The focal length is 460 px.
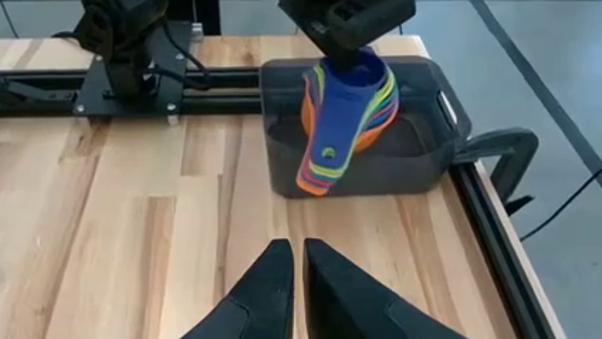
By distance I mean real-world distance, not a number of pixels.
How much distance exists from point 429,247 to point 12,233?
403 mm

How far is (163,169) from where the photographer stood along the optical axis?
49.2cm

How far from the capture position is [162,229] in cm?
43.7

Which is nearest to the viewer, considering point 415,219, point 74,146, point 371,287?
point 371,287

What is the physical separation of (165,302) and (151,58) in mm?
301

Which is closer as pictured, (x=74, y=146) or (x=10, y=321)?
(x=10, y=321)

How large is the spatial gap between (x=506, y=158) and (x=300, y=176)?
0.247 metres

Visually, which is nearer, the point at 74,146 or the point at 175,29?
the point at 74,146

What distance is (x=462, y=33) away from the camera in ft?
8.167

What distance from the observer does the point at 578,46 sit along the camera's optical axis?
8.014 ft

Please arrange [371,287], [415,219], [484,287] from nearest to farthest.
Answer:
[371,287] → [484,287] → [415,219]

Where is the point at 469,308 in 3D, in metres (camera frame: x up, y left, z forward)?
(-0.120, -0.143, 0.406)

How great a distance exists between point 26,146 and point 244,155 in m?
0.254

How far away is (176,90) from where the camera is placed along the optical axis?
547 mm

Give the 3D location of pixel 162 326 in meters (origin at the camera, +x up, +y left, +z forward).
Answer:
(-0.131, 0.115, 0.369)

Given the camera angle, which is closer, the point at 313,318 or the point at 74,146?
the point at 313,318

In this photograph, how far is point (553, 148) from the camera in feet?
6.179

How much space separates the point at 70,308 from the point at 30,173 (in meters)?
0.181

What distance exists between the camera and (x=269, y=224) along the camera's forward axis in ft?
1.479

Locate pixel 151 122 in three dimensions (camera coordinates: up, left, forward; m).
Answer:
(0.057, 0.182, 0.542)

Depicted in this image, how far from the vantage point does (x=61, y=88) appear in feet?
1.865

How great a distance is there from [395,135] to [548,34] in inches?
93.25

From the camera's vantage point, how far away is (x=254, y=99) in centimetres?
56.0
